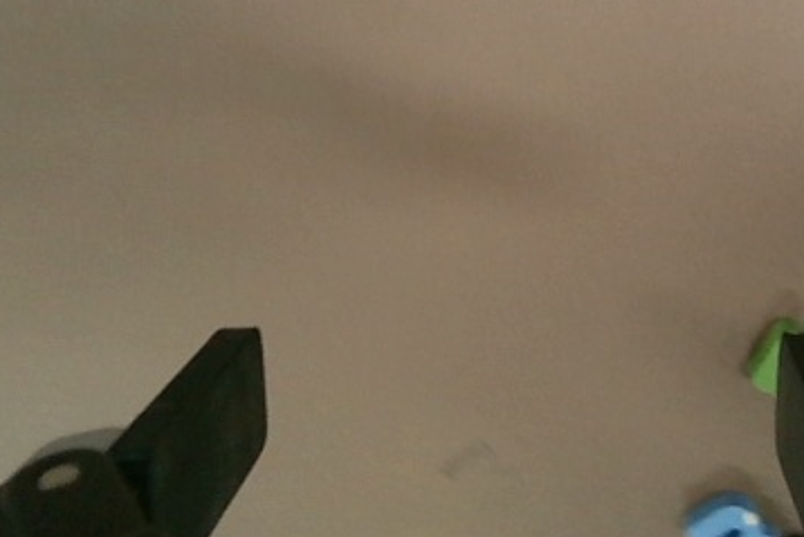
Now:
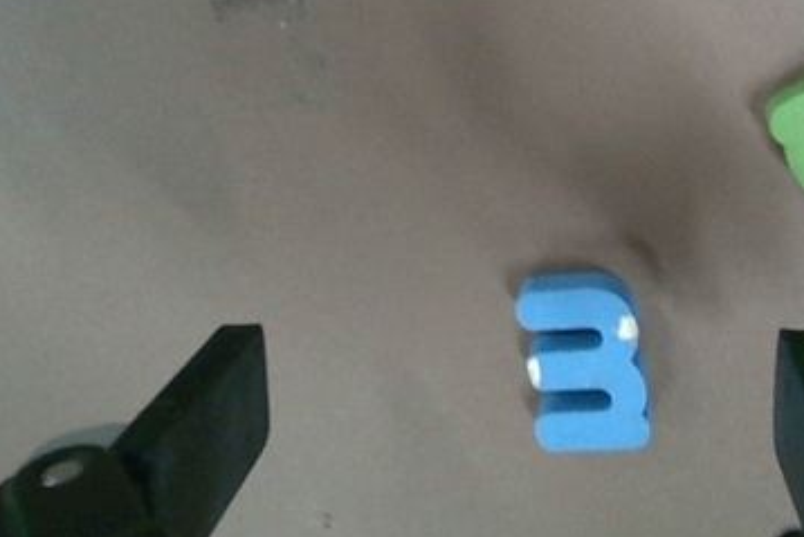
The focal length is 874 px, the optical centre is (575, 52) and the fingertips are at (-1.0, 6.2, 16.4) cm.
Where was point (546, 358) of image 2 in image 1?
out of view
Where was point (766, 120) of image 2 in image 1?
[752, 381]
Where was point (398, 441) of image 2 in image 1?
out of view
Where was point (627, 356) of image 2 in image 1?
[759, 532]
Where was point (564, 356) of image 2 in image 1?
out of view
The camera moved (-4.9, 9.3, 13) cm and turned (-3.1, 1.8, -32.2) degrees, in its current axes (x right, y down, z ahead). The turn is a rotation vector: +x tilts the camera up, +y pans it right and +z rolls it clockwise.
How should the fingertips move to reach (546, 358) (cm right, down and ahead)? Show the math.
In image 1: out of view, so can't triangulate
Depth by eye ≈ 17.7 cm
Right of the camera = (x − centre x) × depth / focal length = (546 − 575) × 17.7 / 874 = -0.6 cm
Down from the camera = (y − centre y) × depth / focal length = (358 − 52) × 17.7 / 874 = 6.2 cm
From the fingertips = (right, down, depth) − fingertips = (-0.6, 6.2, 17.7) − (-1.0, 6.2, 16.4) = (0.4, 0.0, 1.3) cm
Would the fingertips close on that exact spot? maybe
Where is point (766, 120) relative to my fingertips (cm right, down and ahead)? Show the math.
In image 1: (752, 381)
Lens distortion: small
With the camera's turn undone = (752, 381) rotated by (3.1, -1.8, 32.2) degrees = (537, 364)
Parallax in y = 364 − 120 = 244 px
Pixels from centre = 364 − 52 = 312 px
Depth = (focal length × move down − pixels from centre × move ahead) / parallax = (874 × 9.3 − 312 × 13) / 244 = (8128.2 − 4056) / 244 = 4072.2 / 244 = 16.7 cm
Right of the camera = (x − centre x) × depth / focal length = (766 − 575) × 16.7 / 874 = 3.6 cm
Down from the camera = (y − centre y) × depth / focal length = (120 − 52) × 16.7 / 874 = 1.3 cm
From the fingertips = (right, down, depth) − fingertips = (3.6, 1.3, 16.7) − (-1.0, 6.2, 16.4) = (4.6, -4.9, 0.3) cm
Would the fingertips close on that exact spot? no
